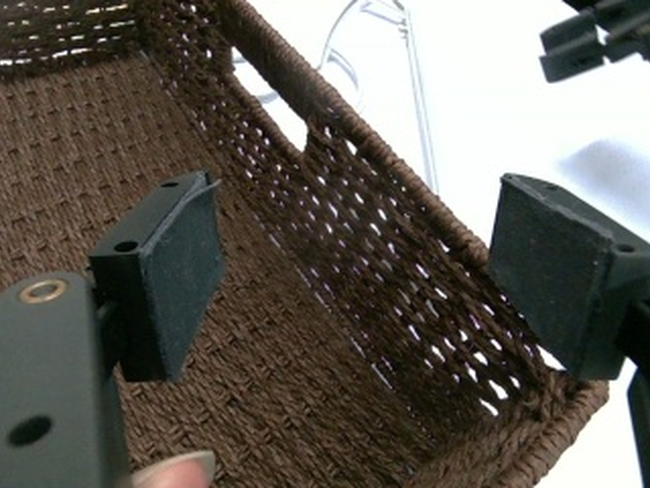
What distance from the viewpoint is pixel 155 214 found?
91 mm

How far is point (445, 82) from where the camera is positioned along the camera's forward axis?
424 millimetres

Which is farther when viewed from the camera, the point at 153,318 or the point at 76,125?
the point at 76,125

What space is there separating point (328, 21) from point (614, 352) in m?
0.439

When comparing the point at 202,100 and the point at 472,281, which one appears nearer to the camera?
the point at 472,281

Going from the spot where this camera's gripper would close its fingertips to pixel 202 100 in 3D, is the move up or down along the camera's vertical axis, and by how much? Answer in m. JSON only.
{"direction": "up", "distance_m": 0.092}

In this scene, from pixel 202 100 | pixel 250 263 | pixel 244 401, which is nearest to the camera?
pixel 244 401

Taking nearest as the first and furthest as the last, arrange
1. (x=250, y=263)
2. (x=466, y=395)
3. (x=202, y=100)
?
(x=466, y=395), (x=250, y=263), (x=202, y=100)

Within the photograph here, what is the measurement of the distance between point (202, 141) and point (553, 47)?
29.1 centimetres

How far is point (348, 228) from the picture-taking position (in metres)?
0.214

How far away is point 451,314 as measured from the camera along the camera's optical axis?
0.569 ft

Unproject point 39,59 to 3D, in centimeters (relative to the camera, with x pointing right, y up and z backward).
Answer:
(-20.6, 13.3, -31.9)

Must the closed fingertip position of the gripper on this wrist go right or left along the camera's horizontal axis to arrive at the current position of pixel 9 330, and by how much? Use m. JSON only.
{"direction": "left", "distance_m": 0.055}

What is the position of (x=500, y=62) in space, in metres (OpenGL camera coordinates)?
(0.189, 0.195, -0.469)

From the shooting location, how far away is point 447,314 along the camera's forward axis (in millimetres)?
175

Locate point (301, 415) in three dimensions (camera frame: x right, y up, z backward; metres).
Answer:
(-0.012, -0.086, -0.222)

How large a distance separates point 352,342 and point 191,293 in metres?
0.163

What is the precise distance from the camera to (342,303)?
24.7 cm

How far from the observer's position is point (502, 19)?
1.738 ft

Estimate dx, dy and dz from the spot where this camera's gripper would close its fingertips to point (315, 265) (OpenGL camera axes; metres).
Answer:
(-0.011, -0.017, -0.148)

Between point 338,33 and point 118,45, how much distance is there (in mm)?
203

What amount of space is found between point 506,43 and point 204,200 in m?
0.506

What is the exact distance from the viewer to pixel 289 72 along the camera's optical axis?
0.655ft

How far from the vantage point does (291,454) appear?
0.211 metres

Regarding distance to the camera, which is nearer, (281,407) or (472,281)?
(472,281)

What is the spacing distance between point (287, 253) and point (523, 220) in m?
0.185

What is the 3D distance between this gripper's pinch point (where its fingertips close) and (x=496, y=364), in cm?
9.4
